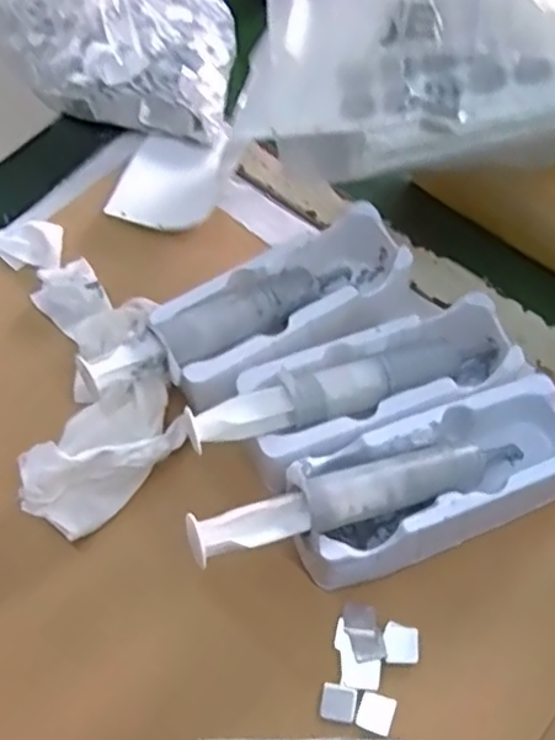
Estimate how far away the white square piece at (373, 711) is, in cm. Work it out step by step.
Edges: (382, 695), (369, 732)
Actual size: about 2.3 cm
Size in pixels = sqrt((382 - 369)^2 + (732 - 695)^2) = 39 px
Focal length: about 690 px
Distance from the camera = focal length * actual size / size in pixels = 690 * 2.3 / 39 = 40.7 cm
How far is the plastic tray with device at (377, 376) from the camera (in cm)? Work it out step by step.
Edges: (190, 436), (485, 297)
Actual size: about 21.6 cm
Size in pixels = sqrt((485 - 190)^2 + (436 - 297)^2) = 326 px
Distance from the camera = focal length * actual size / size in pixels = 690 * 21.6 / 326 = 45.7 cm
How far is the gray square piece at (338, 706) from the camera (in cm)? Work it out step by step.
Edges: (338, 684), (331, 722)
Actual size: about 2.3 cm
Size in pixels = sqrt((338 - 331)^2 + (722 - 684)^2) = 39 px
Distance from the camera = focal length * actual size / size in pixels = 690 * 2.3 / 39 = 40.7 cm
